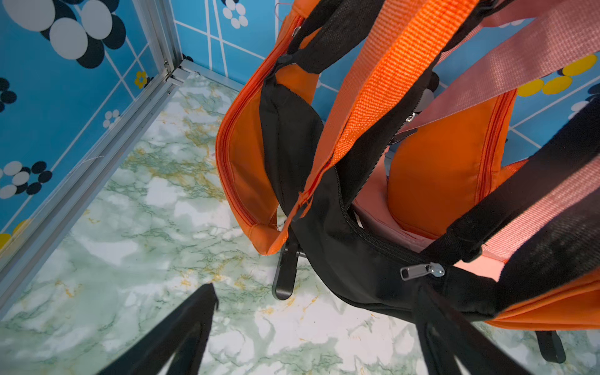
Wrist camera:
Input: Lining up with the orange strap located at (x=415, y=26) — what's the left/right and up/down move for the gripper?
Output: 4.3 centimetres to the right and 10.0 centimetres up should do it.
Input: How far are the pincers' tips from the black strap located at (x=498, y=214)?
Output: The gap is 15.0 centimetres.
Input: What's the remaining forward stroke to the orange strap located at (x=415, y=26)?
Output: Approx. 4.0 centimetres.
